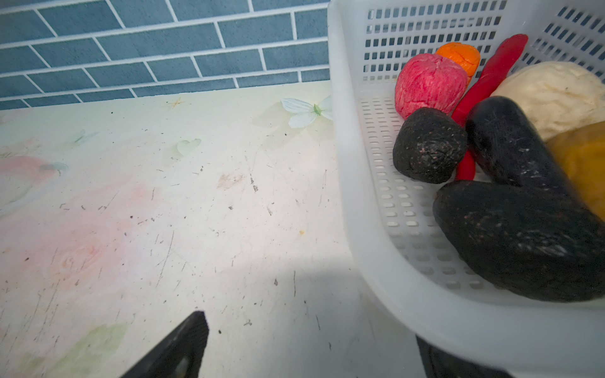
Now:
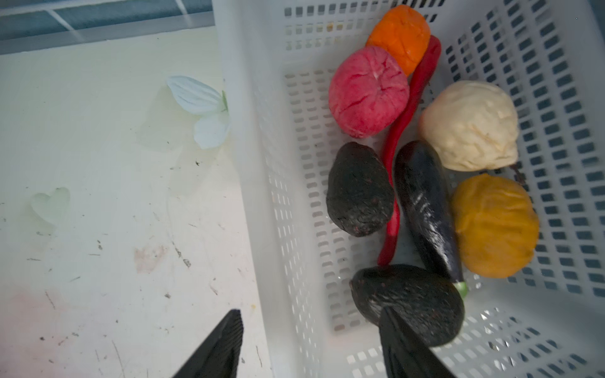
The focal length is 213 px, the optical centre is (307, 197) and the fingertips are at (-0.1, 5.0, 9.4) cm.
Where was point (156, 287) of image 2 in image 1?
[225, 200]
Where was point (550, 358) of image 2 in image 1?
out of view
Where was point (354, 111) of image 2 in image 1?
[417, 82]
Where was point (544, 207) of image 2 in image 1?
out of view
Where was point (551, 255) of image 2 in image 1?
out of view
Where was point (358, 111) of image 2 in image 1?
[421, 79]
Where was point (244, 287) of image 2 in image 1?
[297, 214]
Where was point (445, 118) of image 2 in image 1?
[512, 89]
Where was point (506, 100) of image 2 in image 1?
[576, 65]
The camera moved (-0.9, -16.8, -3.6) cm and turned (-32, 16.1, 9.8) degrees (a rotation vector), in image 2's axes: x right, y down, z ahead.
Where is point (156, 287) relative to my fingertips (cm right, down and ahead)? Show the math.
In image 1: (225, 200)
Lens distortion: small
Without the rotation = (225, 200) rotated by (32, -16.1, -9.8) degrees = (113, 83)
Parallax in y = 83 - 287 = -204 px
Pixels from centre = 83 - 197 = -114 px
Depth = (focal length * move down - pixels from centre * move ahead) / parallax = (213 * (-16.8) - (-114) * (-3.6)) / (-204) = (-3578.4 - 410.4) / (-204) = -3988.8 / (-204) = 19.6 cm
Right of the camera ~ -14.0 cm
Down from the camera ~ 7.7 cm
From the fingertips = (right, down, depth) - fingertips = (-14.0, 7.7, 19.6) - (-0.1, 5.0, 9.4) = (-13.9, 2.7, 10.2) cm
Between the fingers? no
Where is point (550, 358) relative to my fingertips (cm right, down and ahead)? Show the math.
In image 1: out of view, so can't triangulate
Estimated depth ~ 16.5 cm
Right of the camera ~ 19.0 cm
Down from the camera ~ 11.7 cm
From the fingertips = (right, down, depth) - fingertips = (19.0, 11.7, 16.5) - (-0.1, 5.0, 9.4) = (19.1, 6.7, 7.1) cm
Between the fingers? no
